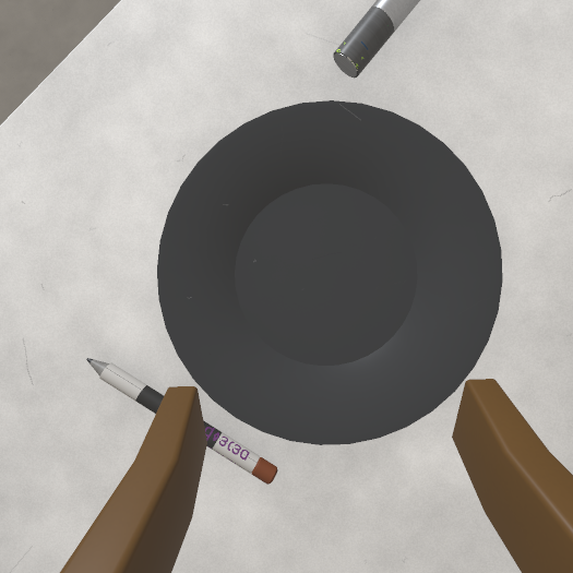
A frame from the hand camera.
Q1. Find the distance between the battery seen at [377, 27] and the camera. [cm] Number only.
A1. 17.7

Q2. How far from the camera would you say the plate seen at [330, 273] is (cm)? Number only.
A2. 19.0

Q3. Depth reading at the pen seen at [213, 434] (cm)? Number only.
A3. 19.1

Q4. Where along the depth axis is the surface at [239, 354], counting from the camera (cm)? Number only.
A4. 18.7

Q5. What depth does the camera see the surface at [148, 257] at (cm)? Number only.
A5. 19.9

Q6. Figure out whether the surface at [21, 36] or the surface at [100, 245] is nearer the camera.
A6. surface at [100, 245]

